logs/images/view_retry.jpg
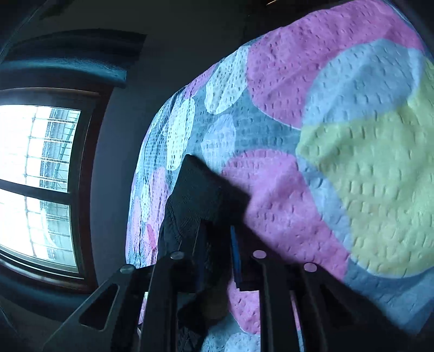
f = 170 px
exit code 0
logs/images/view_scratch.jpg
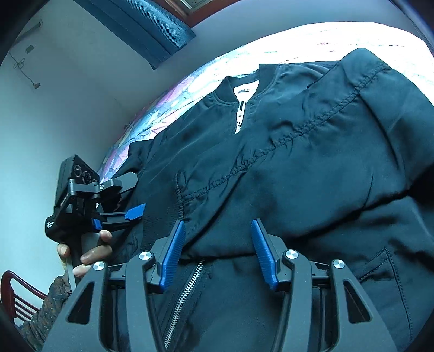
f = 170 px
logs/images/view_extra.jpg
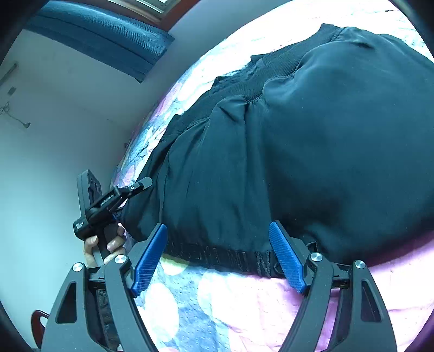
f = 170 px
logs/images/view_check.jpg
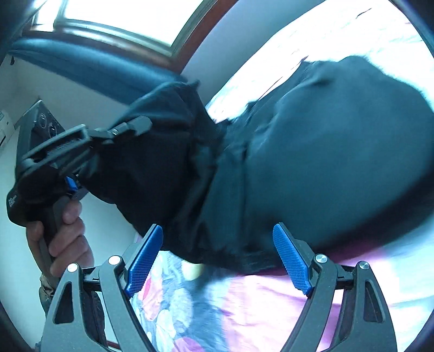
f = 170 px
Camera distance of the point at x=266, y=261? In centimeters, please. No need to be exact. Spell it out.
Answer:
fifteen centimetres
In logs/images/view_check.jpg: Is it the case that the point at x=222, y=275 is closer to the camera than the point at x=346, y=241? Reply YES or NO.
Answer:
NO
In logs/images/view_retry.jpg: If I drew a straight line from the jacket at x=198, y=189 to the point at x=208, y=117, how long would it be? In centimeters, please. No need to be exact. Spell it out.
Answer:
eight centimetres
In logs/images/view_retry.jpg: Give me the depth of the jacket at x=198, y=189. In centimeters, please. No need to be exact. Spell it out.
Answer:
fifteen centimetres
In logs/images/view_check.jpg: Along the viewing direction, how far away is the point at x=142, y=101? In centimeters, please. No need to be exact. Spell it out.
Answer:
seventeen centimetres
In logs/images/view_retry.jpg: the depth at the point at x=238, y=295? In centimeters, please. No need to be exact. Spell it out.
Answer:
ten centimetres
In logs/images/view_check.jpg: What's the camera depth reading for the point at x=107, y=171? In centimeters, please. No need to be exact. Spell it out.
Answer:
fourteen centimetres
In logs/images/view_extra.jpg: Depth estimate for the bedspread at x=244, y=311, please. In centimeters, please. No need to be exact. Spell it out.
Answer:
eleven centimetres
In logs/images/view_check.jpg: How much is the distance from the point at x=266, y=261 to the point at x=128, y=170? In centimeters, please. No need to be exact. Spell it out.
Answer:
seventeen centimetres
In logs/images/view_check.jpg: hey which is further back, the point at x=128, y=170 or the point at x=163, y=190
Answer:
the point at x=163, y=190
